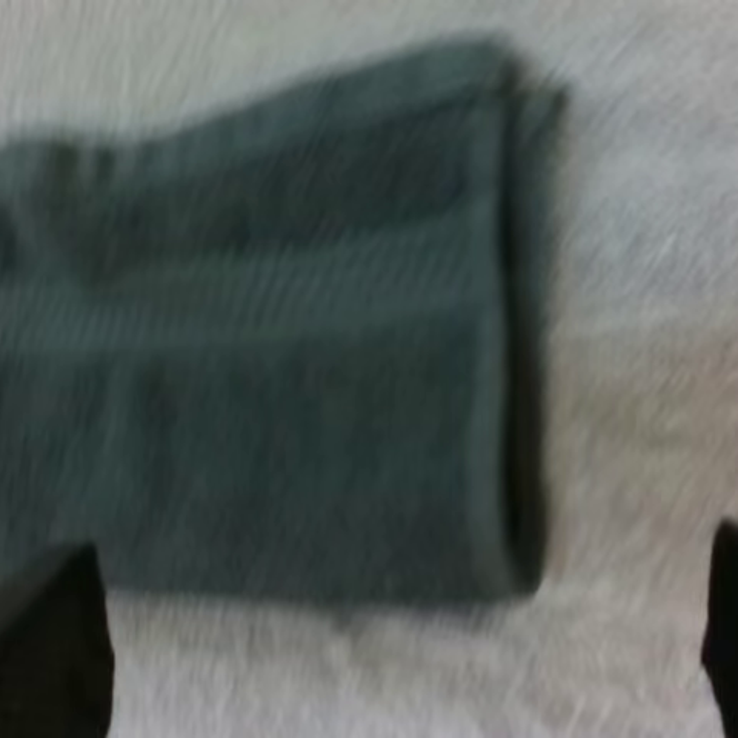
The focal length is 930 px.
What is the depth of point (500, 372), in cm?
23.4
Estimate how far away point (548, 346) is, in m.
0.233
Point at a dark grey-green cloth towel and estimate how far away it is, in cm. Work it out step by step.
Location: (206, 352)
Endpoints: (201, 125), (201, 592)
Span in pixels = 592 − 125 = 467 px
Real span ≈ 14.4 cm
Distance = focal length × real span ÷ span in pixels = 930 × 14.4 ÷ 467 = 28.7 cm
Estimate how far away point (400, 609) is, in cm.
25.1
